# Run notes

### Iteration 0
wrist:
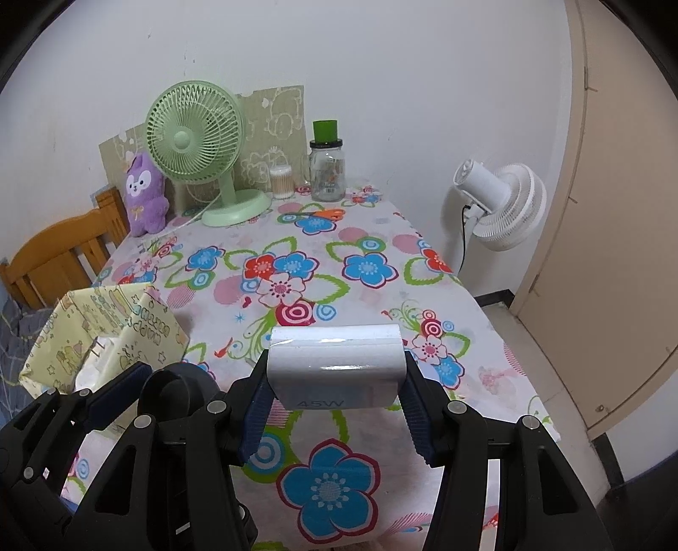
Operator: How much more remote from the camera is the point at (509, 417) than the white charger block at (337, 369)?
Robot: ~10.0cm.

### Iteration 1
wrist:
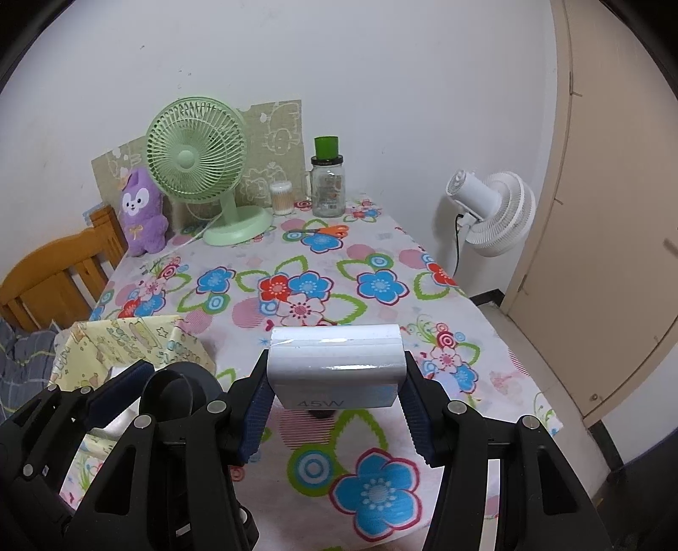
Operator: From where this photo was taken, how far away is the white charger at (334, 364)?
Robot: ~9.8cm.

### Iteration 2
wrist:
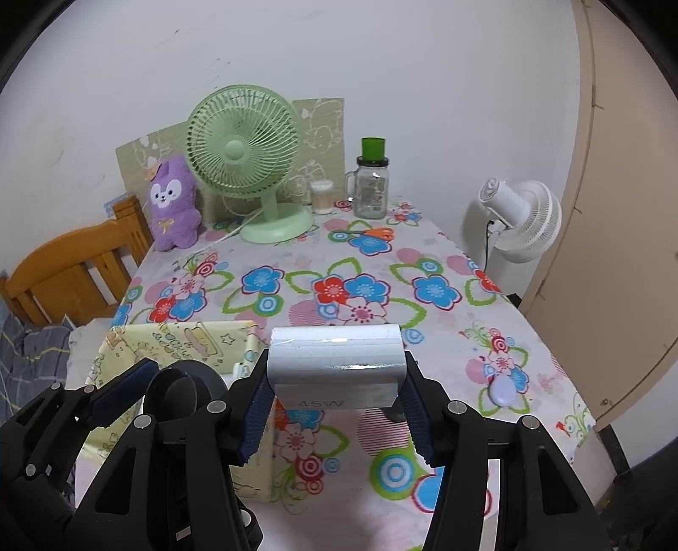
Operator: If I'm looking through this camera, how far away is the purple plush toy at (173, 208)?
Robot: ~47.9cm.
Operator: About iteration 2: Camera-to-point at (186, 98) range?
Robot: ~40.3cm.
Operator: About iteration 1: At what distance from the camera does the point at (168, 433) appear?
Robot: ~6.2cm.
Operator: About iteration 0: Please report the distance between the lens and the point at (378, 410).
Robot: ~22.4cm.
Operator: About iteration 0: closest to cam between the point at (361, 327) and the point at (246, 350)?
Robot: The point at (361, 327).
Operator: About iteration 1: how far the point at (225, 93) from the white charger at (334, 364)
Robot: ~65.9cm.
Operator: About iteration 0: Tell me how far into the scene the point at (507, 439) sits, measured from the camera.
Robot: ~6.0cm.
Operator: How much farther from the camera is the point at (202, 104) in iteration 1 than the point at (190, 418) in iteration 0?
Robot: 24.0cm.
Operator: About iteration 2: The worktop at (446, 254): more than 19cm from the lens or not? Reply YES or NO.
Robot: YES.
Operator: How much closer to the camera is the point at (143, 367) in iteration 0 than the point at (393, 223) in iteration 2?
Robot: 46.5cm.
